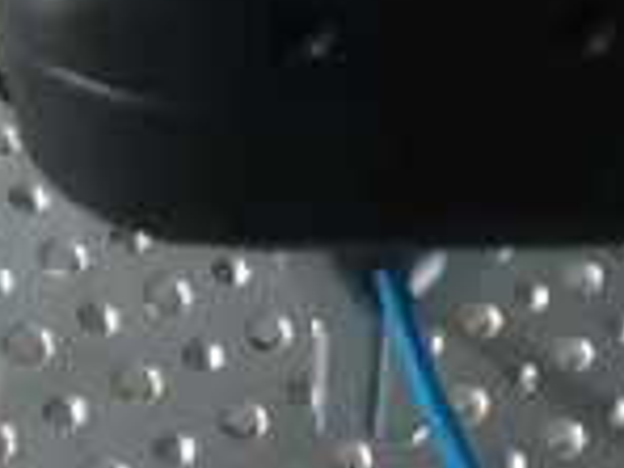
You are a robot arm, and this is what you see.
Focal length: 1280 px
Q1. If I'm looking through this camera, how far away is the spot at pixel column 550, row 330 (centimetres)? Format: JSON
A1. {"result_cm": 25.6}

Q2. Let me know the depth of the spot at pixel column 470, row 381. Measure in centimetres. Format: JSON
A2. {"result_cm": 24.4}

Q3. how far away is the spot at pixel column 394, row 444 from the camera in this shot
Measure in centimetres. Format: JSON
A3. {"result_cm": 23.0}

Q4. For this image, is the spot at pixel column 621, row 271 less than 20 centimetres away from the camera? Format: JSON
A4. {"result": false}

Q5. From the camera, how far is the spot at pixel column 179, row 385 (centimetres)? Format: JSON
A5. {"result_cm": 22.4}

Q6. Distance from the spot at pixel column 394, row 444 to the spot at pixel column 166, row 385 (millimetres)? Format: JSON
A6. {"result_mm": 43}

